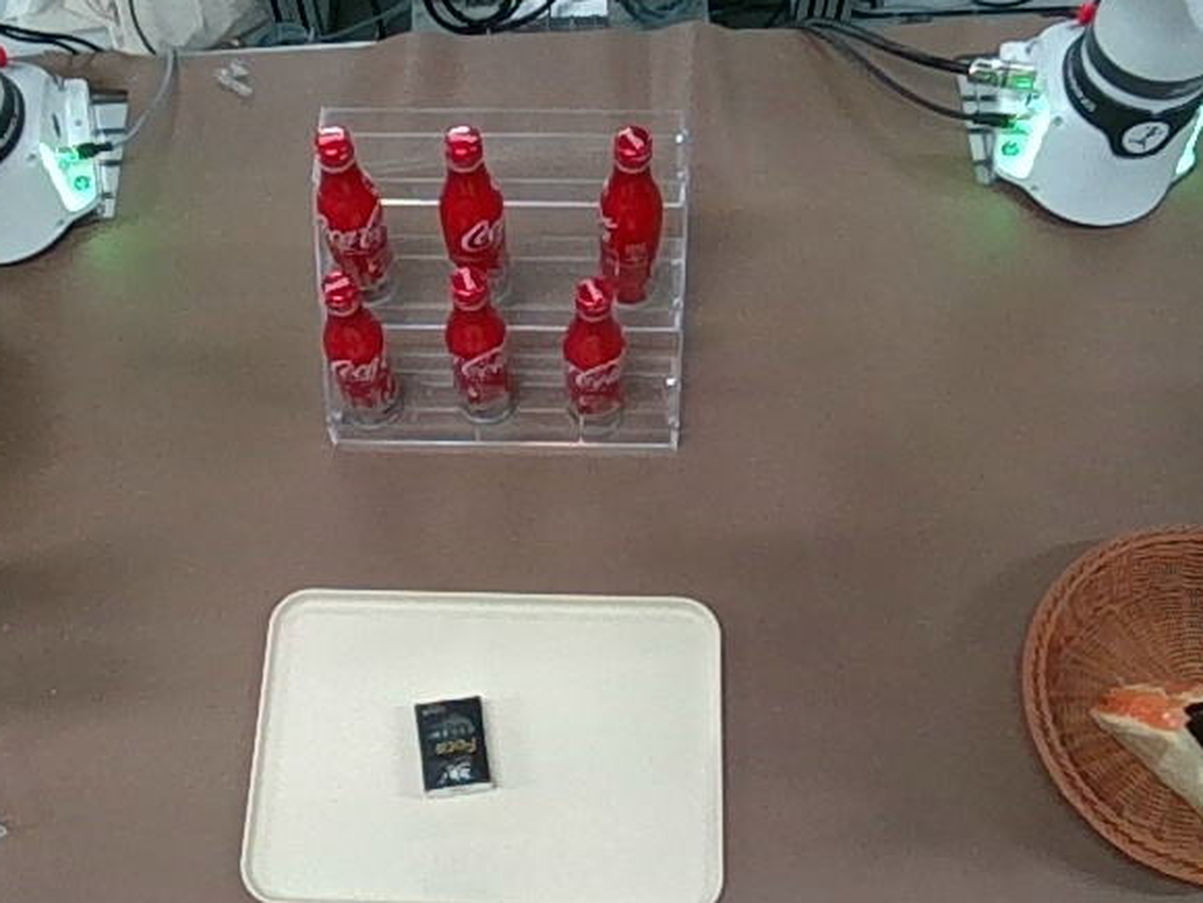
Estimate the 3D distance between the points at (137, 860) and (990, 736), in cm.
67.7
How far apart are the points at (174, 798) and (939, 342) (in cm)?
76.0
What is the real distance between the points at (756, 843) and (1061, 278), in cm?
59.5
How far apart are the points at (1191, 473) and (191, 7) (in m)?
1.713
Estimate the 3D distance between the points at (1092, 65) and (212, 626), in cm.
87.1
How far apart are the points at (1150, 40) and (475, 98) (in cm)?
60.3
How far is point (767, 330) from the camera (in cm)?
122.5
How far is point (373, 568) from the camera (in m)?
1.158
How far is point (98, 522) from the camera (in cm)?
118.7
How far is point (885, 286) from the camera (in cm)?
123.9
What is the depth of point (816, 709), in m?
1.092
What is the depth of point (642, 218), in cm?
106.1
